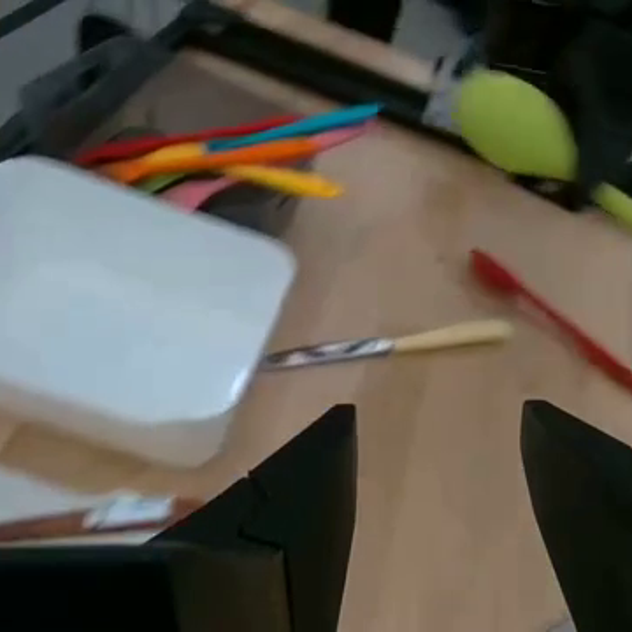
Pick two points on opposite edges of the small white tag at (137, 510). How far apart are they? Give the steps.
Physical size ≈ 3.5 cm
Edges: (87, 516), (172, 506)
Size in pixels = √((172 - 87)² + (516 - 506)²) = 86 px
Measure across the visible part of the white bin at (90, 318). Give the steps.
Physical size ≈ 14.8 cm
Edges: (26, 415), (108, 183)
Size in pixels = √((108 - 26)² + (415 - 183)²) = 246 px
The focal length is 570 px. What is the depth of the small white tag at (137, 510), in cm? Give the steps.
Distance = focal length × physical size / size in pixels = 570 × 3.5 / 86 = 23.2 cm
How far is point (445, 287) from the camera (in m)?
0.506
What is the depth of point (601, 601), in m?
0.076
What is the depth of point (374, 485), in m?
0.370
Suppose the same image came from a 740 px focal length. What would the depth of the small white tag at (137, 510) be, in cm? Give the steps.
Distance = focal length × physical size / size in pixels = 740 × 3.5 / 86 = 30.1 cm
